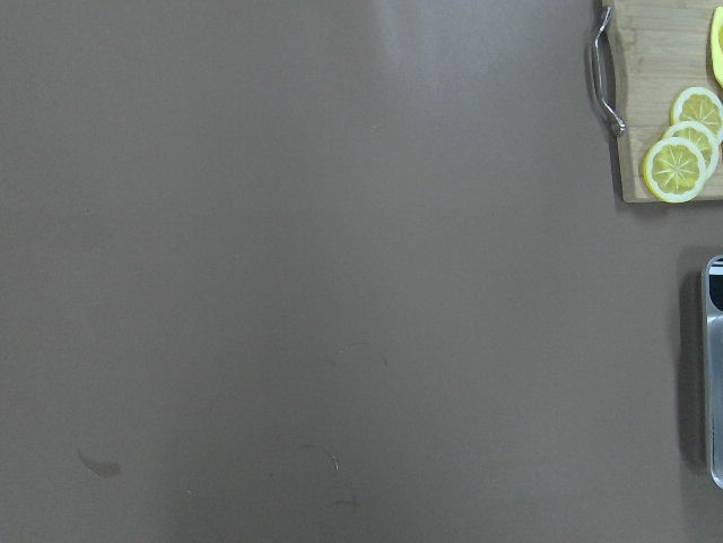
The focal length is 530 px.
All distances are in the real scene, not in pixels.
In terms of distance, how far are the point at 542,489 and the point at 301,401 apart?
0.714 feet

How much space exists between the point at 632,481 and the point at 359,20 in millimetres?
458

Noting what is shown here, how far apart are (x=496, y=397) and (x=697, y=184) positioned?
25.8cm

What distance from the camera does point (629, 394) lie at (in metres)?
0.462

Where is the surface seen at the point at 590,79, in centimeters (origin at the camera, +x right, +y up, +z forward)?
(20.6, 17.6, 47.4)

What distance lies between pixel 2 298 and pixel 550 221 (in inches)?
17.06

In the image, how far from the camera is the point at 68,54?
1.288ft

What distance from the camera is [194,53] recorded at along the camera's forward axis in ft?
1.346

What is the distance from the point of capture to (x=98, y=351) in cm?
38.2

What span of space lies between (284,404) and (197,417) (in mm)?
65

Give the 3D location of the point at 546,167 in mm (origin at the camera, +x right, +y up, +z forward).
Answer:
(161, 93, 461)

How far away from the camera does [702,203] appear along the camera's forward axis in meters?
0.489

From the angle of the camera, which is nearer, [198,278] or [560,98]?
[198,278]

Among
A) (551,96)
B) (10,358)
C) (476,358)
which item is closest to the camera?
(10,358)

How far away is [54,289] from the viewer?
379 millimetres

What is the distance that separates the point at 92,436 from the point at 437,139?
35.2 cm

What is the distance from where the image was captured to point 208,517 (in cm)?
38.9

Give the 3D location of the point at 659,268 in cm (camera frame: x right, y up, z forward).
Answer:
(26.9, 0.5, 47.6)

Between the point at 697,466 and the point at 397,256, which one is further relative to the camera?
the point at 697,466

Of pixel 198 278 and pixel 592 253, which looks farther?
pixel 592 253

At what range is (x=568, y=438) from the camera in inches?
17.63

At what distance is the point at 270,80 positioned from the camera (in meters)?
0.420

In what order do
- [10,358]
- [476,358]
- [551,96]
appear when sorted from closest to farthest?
1. [10,358]
2. [476,358]
3. [551,96]
